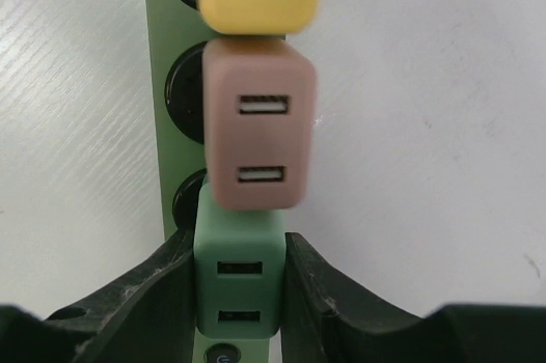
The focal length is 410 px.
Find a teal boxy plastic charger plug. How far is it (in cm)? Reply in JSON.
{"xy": [240, 246], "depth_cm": 11.2}
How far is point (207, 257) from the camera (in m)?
0.11
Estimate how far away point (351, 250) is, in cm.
21.6
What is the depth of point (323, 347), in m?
0.07
